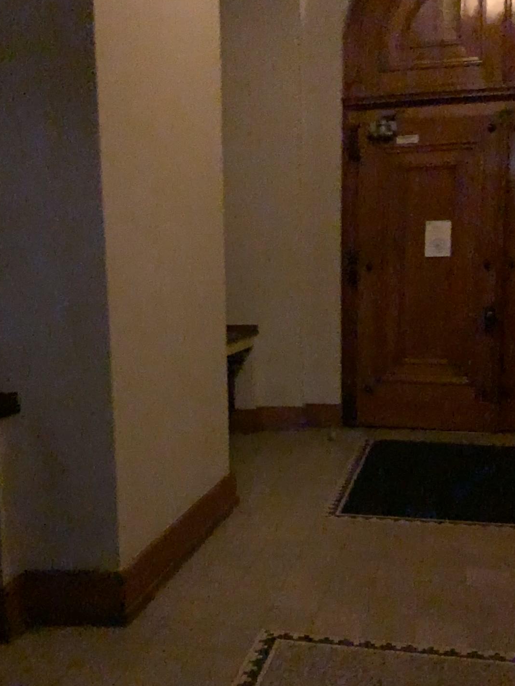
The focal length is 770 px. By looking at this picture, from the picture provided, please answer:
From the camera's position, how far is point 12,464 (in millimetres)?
3034

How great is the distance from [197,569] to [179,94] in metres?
2.26

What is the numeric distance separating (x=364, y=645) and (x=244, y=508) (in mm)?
1780

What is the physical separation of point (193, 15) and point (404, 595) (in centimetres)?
290

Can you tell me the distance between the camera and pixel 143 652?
2.82m

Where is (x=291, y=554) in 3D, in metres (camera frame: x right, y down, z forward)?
(0.17, 1.06, 3.81)

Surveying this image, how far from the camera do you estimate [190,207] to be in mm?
3878

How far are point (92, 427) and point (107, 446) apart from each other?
0.09 meters

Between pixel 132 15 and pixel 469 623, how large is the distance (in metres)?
2.81

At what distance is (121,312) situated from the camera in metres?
3.09

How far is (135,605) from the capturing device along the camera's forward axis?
127 inches

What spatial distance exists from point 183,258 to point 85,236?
85 centimetres

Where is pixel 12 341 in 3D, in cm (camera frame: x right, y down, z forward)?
(-97, -1, 307)

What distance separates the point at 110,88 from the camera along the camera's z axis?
9.86 ft

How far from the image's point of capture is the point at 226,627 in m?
3.02

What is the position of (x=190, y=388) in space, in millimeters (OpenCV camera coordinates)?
(-342, 232, 3913)

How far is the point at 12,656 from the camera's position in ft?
9.19

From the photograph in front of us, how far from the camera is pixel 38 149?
299cm
